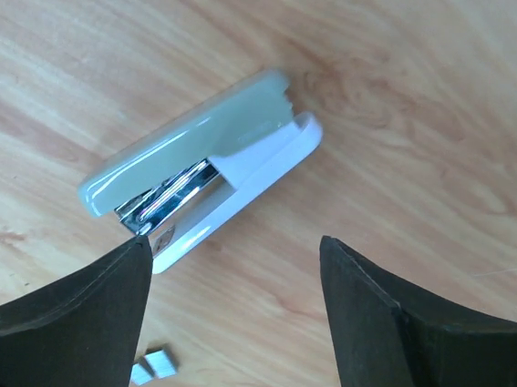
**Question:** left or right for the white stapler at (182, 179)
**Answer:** Left.

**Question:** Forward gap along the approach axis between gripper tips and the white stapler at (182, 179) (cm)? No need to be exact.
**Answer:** 3 cm.

